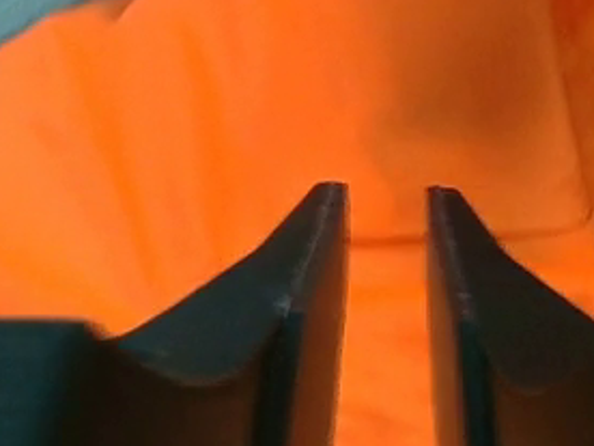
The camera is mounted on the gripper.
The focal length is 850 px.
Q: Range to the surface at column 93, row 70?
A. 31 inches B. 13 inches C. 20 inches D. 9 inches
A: D.
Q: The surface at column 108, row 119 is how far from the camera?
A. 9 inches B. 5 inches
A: A.
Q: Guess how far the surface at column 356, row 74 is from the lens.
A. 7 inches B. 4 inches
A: A.
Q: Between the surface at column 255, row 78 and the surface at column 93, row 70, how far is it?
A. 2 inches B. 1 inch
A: A.
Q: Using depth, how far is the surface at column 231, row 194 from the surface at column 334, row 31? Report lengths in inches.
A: 2 inches
